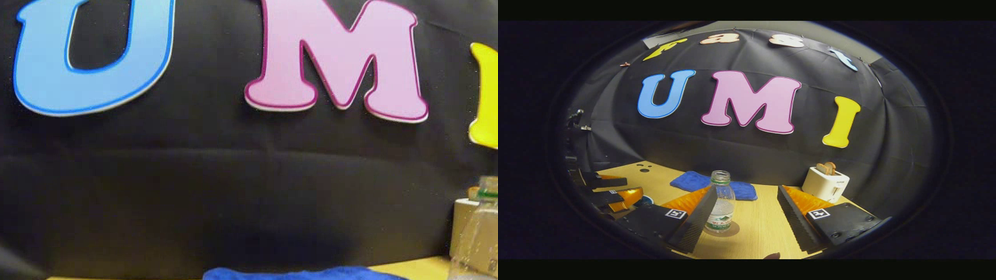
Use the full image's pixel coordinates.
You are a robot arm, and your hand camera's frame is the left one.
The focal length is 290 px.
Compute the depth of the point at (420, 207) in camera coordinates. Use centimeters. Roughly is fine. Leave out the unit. 50
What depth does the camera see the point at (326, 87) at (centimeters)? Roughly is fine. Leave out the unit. 46
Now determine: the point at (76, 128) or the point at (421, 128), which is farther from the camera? point at (421, 128)
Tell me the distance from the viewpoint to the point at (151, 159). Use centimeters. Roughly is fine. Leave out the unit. 43
